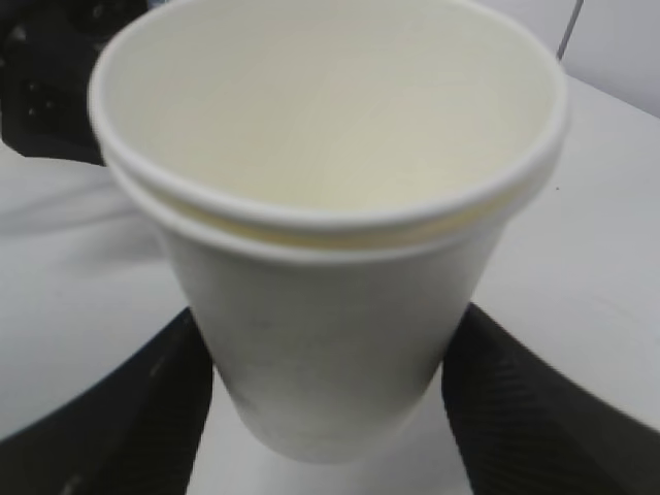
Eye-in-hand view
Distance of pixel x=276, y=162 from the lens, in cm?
11.8 centimeters
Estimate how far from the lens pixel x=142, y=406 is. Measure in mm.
79 millimeters
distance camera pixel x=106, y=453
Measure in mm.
66 millimeters
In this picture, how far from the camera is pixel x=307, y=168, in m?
0.121 meters
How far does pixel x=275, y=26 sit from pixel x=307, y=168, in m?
0.033 meters
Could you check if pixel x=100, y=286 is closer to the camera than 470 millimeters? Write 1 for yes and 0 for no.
1
